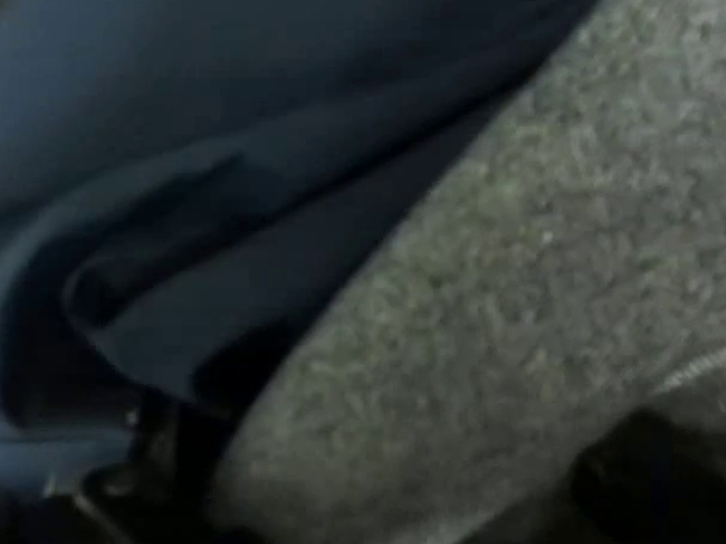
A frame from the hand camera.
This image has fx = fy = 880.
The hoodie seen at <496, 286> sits 4.3 inches from the camera.
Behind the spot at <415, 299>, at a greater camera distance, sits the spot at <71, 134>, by 1.1 inches.
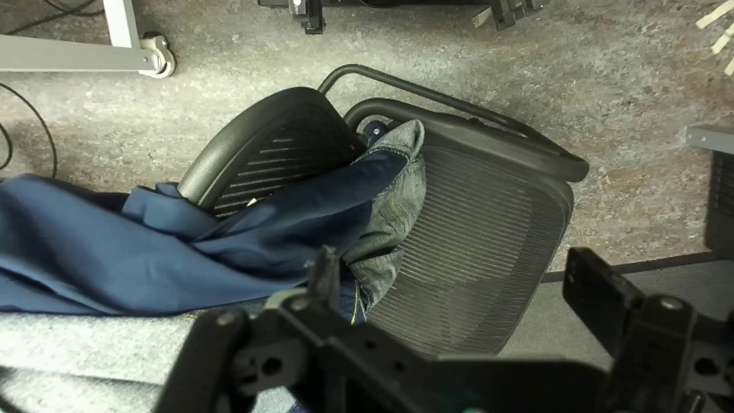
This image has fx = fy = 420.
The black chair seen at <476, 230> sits 34.1 inches from the camera.
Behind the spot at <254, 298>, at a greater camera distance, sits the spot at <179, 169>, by 38.3 inches.
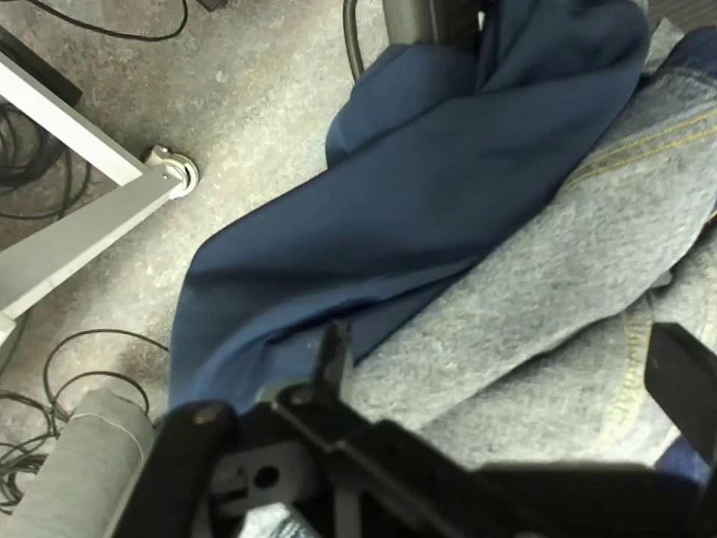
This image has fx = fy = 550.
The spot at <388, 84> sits 9.0 inches from the camera.
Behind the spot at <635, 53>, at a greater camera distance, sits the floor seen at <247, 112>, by 36.9 inches.
